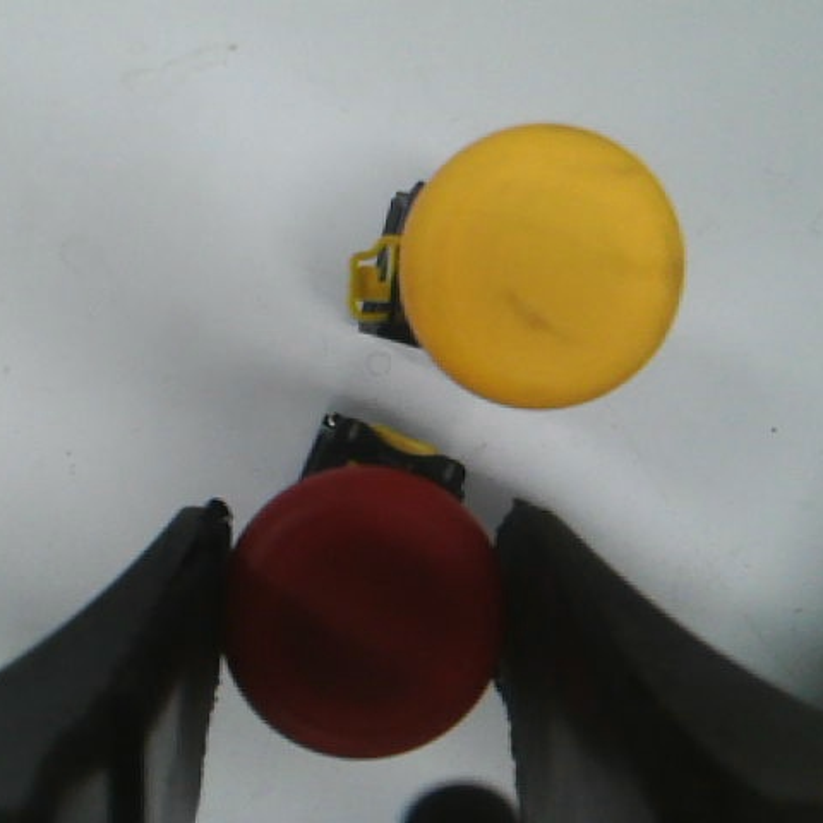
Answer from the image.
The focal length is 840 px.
If this photo were printed on thin paper and held up to a light, would the red button near x=366, y=599 look to the left or right of the yellow button near x=540, y=275 when seen from the front? left
From which side should air be blown at the yellow button near x=540, y=275 to move it away from the photo's middle, left or right? left
